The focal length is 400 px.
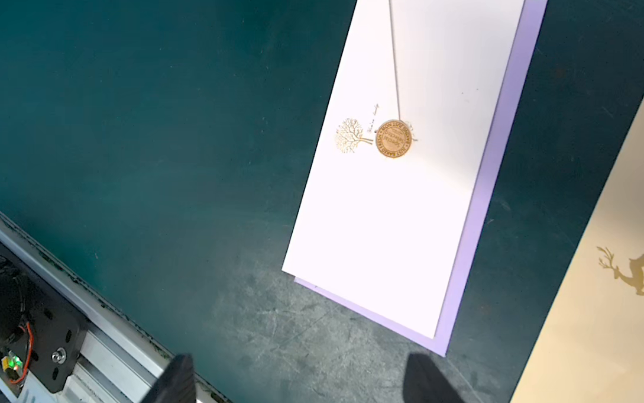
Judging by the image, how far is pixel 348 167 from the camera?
0.296 m

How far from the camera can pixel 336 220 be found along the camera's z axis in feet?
0.975

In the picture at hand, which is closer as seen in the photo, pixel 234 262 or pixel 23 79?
pixel 234 262

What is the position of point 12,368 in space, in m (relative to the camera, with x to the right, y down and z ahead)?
(-0.313, 0.155, 0.397)

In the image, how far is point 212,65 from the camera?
344mm

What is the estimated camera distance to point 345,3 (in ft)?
0.995

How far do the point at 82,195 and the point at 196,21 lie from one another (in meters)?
0.203

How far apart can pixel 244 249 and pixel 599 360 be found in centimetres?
23.5

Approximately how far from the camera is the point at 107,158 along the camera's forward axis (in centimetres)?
38.3

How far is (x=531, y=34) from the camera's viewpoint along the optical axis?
0.260 meters

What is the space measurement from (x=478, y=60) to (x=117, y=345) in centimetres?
37.1

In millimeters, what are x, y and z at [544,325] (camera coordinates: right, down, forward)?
(129, 66, 254)

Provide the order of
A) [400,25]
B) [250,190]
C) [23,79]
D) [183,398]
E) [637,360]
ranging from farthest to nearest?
[23,79] → [250,190] → [400,25] → [637,360] → [183,398]

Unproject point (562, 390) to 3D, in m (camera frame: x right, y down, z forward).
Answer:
(0.134, 0.098, 0.250)

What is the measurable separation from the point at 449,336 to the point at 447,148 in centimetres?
11.3

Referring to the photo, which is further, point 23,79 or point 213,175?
point 23,79

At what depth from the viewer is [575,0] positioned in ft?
0.831

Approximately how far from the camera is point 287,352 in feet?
1.009

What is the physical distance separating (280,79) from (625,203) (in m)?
0.241

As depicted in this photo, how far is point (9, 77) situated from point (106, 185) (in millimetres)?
224

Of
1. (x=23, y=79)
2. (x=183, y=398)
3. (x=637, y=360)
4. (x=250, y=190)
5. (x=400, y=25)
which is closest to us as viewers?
(x=183, y=398)

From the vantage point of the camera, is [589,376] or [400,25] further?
[400,25]

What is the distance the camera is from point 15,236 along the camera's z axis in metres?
0.421
